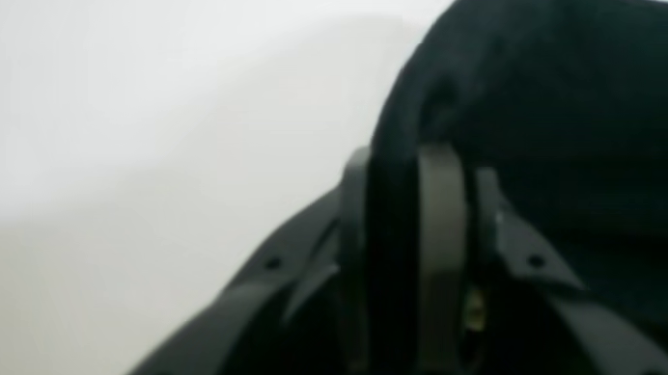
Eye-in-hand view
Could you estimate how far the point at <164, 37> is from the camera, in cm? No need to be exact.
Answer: approx. 20 cm
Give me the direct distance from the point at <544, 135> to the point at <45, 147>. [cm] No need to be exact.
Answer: approx. 18 cm
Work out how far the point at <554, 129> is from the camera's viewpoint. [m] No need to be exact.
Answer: approx. 0.13 m
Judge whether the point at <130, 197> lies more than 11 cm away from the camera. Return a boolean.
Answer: true
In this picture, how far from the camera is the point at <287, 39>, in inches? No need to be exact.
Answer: approx. 7 in
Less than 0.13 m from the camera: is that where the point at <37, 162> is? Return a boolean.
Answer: false
